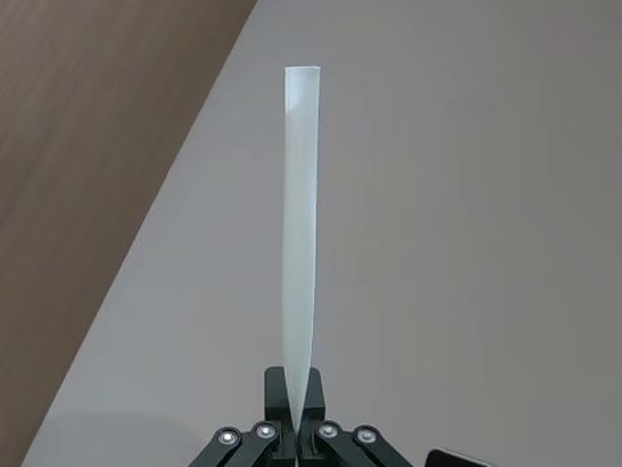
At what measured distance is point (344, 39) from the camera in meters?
0.839

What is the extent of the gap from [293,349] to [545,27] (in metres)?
0.823

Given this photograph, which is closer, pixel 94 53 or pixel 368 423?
pixel 94 53

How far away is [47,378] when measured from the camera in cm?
66.3

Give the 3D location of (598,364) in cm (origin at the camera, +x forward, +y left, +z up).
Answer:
(67.1, -36.2, -16.5)

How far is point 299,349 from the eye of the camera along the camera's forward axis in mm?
160

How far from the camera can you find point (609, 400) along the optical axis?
0.658 meters

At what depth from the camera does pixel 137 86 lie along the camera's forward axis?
2.018 ft

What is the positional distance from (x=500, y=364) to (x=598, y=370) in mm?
118

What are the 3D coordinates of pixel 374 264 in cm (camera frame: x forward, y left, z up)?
(73.0, -8.7, -4.4)

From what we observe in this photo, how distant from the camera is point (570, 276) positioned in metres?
0.707

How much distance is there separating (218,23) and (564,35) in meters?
0.510

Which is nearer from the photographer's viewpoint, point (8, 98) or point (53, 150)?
point (8, 98)

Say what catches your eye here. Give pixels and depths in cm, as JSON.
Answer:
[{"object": "straw", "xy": [301, 214], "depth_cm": 15.7}]

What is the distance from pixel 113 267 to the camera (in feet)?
2.408

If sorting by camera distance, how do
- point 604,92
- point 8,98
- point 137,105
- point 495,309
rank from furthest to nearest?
point 604,92
point 495,309
point 137,105
point 8,98

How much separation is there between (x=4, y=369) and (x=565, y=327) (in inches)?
27.09

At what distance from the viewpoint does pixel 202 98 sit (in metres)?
0.818
